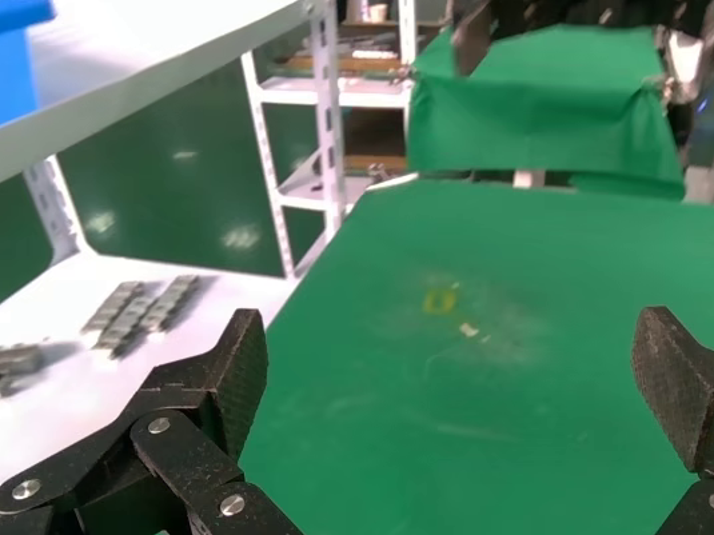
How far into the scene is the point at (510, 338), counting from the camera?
0.56 m
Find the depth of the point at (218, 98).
4.02 m
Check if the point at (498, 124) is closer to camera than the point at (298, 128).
yes
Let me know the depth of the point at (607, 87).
1.30 m
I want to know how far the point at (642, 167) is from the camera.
1.34 m
